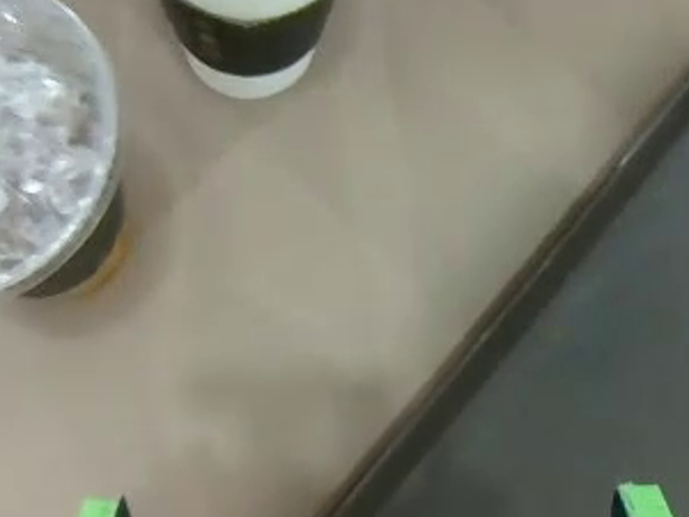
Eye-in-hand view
The camera depth at the spot at (177,483) is 33.9 cm.
The camera is separated from the spot at (430,143) by 37.7 cm.
The distance from the spot at (285,515) to the spot at (249,292) is 9.6 cm.
